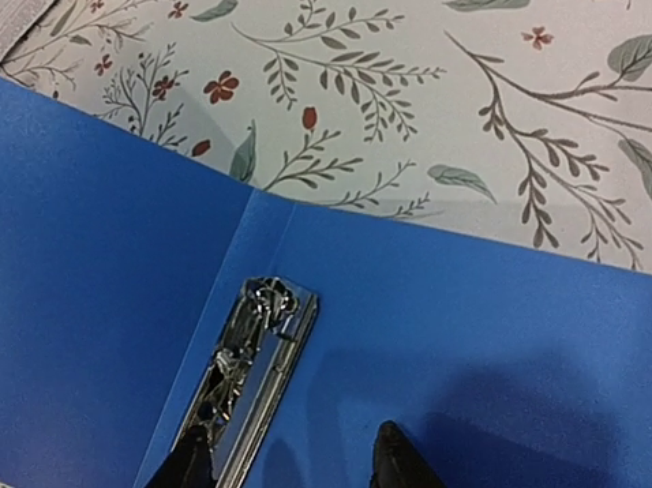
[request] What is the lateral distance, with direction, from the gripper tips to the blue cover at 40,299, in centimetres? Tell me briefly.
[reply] Best guess: 8 centimetres left.
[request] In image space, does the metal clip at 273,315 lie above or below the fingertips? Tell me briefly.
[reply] In the photo, the metal clip at 273,315 is above the fingertips.
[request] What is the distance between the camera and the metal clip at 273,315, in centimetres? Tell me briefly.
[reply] Roughly 14 centimetres.
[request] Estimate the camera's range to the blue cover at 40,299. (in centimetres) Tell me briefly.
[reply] 13 centimetres.
